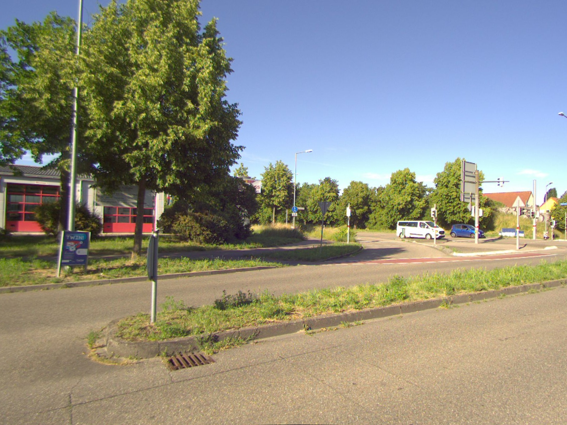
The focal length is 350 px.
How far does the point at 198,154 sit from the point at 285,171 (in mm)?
28575

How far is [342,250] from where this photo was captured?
1969 centimetres

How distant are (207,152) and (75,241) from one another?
4.48 metres

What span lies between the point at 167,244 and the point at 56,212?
213 inches

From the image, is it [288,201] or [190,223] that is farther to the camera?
[288,201]

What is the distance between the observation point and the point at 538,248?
22.2 metres

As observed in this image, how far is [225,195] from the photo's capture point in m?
25.0

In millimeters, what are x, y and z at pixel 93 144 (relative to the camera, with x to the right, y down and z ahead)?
(-5520, -1907, 10456)

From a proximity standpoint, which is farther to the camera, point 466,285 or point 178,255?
point 178,255

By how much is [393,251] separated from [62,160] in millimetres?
16096

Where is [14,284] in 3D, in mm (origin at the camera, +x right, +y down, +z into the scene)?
(-6134, 1595, 8265)

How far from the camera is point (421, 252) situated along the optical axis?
62.5ft

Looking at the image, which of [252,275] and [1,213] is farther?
[1,213]

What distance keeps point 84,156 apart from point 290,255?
364 inches

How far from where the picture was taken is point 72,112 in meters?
9.96

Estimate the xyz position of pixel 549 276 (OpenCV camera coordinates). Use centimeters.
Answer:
(700, 163, 884)

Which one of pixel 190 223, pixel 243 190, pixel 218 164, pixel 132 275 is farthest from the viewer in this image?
pixel 243 190

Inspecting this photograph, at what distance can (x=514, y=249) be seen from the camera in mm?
21738

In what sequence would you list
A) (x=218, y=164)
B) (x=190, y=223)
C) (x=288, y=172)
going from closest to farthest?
(x=218, y=164), (x=190, y=223), (x=288, y=172)

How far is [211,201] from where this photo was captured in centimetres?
2191

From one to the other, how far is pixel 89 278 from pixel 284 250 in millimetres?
9924

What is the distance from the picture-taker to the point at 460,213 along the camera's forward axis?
185ft

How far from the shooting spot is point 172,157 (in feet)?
34.0
